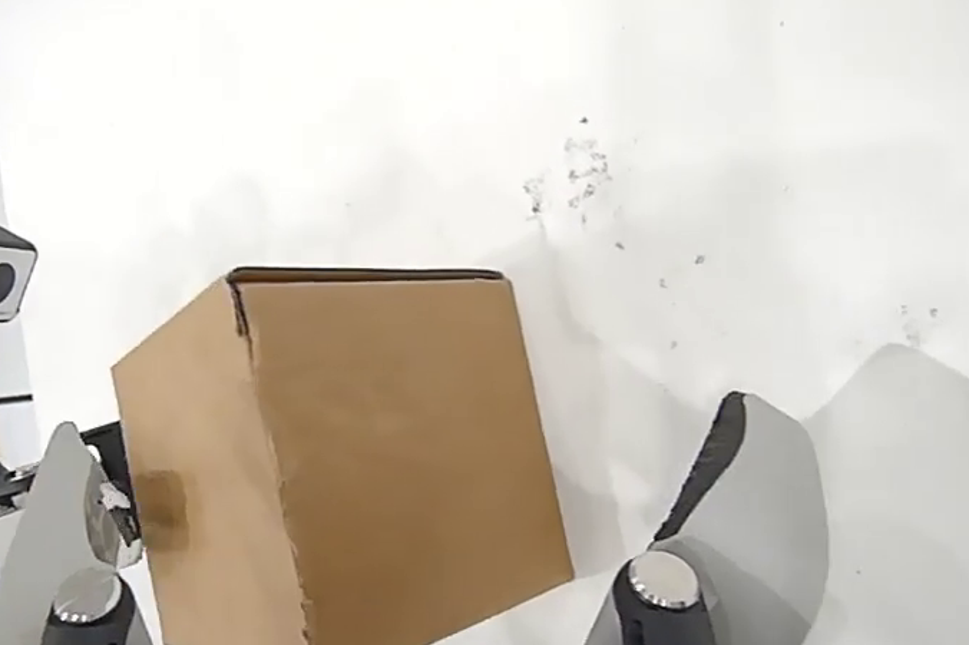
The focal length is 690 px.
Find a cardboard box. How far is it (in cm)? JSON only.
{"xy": [336, 439], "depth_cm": 14.5}
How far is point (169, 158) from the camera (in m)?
0.345
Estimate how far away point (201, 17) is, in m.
0.300
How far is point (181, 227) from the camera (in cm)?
34.5
